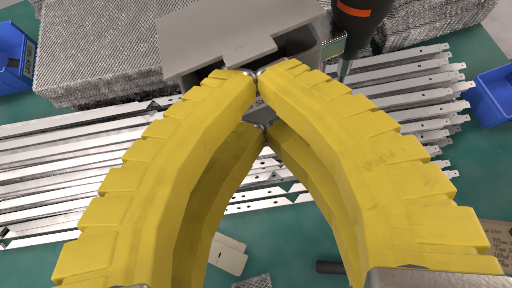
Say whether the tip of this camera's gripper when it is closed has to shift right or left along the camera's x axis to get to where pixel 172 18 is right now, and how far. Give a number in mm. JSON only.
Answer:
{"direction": "left", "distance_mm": 50}

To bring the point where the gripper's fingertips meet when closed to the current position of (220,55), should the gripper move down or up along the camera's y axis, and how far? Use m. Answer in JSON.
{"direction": "up", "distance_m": 0.021}

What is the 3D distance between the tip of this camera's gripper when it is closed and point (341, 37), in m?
0.079

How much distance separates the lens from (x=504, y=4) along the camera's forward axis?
1055mm

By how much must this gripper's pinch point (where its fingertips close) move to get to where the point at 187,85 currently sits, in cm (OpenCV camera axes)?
(-4.2, -1.4, 2.0)

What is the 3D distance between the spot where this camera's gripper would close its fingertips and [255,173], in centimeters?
43.6

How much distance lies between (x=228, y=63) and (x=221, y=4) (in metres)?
0.053

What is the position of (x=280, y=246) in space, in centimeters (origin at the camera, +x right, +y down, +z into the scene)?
(4.8, 19.9, 56.2)

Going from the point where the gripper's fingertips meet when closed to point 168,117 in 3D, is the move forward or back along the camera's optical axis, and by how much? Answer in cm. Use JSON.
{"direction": "back", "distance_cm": 3.6}

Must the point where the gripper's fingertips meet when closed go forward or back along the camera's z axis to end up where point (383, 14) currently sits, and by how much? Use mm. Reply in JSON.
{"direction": "forward", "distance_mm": 20}

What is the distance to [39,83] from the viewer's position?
0.587 meters

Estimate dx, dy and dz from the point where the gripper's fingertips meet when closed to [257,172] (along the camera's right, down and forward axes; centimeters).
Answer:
(0.0, 7.6, 42.9)

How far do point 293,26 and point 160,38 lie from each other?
72 mm

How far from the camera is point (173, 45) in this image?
5.80 inches

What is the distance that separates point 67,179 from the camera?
0.580 metres

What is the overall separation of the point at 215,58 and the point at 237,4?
0.140 ft

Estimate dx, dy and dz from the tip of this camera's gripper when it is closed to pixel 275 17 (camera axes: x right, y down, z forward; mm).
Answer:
(7, -41, -7)

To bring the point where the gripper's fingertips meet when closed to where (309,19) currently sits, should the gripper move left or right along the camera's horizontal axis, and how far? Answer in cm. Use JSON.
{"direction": "right", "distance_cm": 2.2}

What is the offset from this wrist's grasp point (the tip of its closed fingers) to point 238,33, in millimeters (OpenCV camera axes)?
(-11, -34, -7)

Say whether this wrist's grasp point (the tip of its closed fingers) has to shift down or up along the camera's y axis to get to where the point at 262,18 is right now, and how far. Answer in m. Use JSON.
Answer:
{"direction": "up", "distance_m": 0.042}
